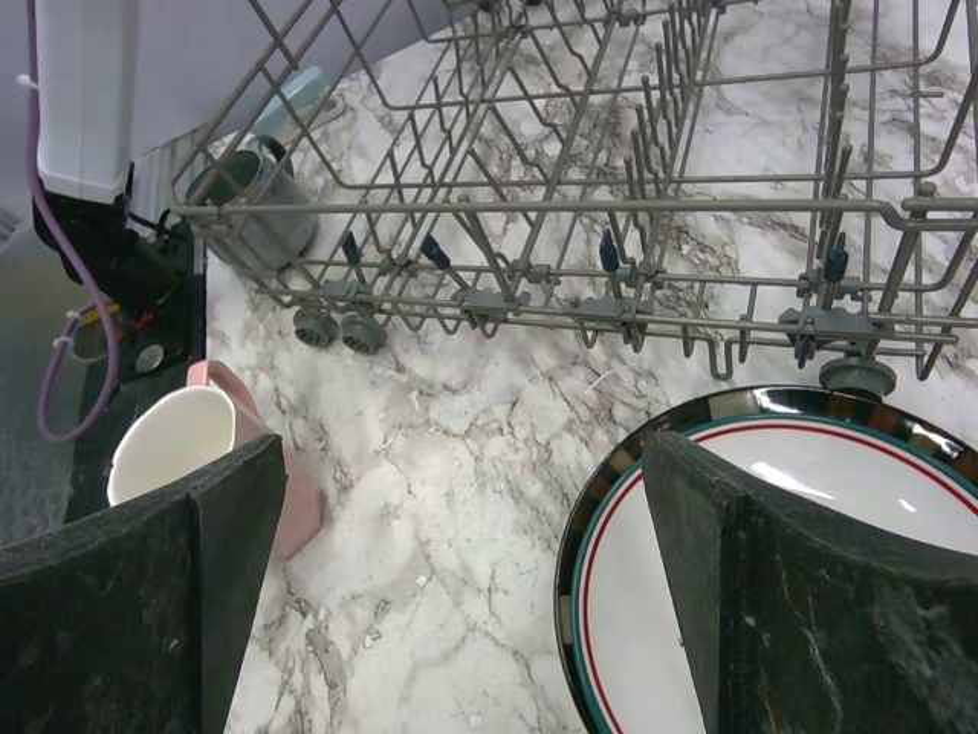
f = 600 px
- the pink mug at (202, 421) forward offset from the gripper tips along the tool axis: 13cm
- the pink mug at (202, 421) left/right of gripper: left
